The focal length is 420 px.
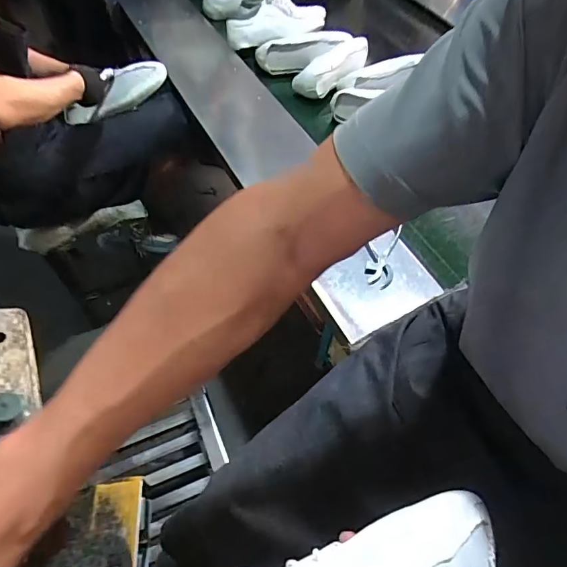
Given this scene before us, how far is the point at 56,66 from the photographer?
1.074 m

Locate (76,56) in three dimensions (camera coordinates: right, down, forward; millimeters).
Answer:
(-753, -829, 1564)

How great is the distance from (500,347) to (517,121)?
223mm

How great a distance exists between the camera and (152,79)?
3.557ft

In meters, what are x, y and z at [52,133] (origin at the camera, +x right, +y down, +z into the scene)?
(-0.548, -0.356, 1.017)

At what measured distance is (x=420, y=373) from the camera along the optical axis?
0.538m

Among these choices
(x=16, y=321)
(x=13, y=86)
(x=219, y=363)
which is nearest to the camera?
(x=219, y=363)

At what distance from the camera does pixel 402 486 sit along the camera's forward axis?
49.2cm

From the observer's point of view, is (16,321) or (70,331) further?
(70,331)

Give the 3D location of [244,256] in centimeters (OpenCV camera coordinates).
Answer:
(-2.5, -1.7, 27.6)

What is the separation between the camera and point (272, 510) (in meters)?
0.495

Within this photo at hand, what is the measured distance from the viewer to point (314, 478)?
0.508 meters

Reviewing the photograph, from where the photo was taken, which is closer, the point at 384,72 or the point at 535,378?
the point at 535,378

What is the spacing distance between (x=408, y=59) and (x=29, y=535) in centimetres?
137.8

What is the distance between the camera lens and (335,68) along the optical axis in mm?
1229

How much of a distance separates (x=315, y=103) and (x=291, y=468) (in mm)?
1019

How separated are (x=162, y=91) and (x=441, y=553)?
118.2 cm

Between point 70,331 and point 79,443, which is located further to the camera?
point 70,331

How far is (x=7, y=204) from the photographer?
1.097m

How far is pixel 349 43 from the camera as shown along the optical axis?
1278 millimetres

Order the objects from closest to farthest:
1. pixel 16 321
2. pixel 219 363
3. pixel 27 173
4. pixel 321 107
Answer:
1. pixel 219 363
2. pixel 16 321
3. pixel 27 173
4. pixel 321 107

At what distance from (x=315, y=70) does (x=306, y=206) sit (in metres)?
1.094

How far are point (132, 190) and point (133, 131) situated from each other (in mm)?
191
